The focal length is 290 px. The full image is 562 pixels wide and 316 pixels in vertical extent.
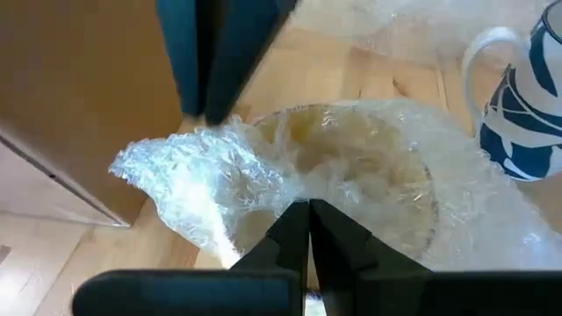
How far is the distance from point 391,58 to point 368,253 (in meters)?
0.310

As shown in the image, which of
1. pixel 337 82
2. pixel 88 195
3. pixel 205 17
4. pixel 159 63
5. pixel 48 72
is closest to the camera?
pixel 205 17

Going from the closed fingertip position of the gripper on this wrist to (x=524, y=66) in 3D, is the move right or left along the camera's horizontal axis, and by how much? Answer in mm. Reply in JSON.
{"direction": "right", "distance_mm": 154}

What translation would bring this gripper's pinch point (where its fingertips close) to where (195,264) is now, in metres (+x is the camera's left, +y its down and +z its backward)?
(0.071, 0.052, -0.086)

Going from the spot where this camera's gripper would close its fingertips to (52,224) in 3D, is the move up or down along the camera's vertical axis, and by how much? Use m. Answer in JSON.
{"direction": "down", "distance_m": 0.029}

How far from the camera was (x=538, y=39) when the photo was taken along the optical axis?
181 millimetres

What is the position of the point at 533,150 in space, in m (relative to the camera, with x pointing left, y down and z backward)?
(-0.183, -0.008, -0.206)

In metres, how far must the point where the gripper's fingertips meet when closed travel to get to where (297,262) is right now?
0.049

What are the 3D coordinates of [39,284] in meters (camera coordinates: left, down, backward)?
(0.166, 0.084, -0.191)

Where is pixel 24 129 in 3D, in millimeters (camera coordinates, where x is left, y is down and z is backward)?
(121, -15, -131)

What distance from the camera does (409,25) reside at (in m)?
0.358

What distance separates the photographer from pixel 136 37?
0.192 m

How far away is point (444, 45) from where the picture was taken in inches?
13.12

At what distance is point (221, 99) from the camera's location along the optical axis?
0.234 ft

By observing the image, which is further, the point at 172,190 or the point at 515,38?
the point at 515,38

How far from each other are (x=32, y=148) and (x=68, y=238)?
106 mm

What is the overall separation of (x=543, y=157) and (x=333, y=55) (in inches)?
8.48

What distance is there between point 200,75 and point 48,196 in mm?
170

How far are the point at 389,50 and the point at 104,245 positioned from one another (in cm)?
34.1

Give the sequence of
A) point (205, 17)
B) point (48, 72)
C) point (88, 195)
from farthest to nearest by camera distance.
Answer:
point (88, 195), point (48, 72), point (205, 17)

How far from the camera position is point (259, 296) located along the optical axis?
0.035 m

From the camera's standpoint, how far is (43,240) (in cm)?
20.9

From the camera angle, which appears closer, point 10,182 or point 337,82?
point 10,182

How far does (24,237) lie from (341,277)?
254mm

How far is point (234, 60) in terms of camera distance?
6.5 cm

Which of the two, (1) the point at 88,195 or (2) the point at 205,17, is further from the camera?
(1) the point at 88,195

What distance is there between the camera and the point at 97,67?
0.166 metres
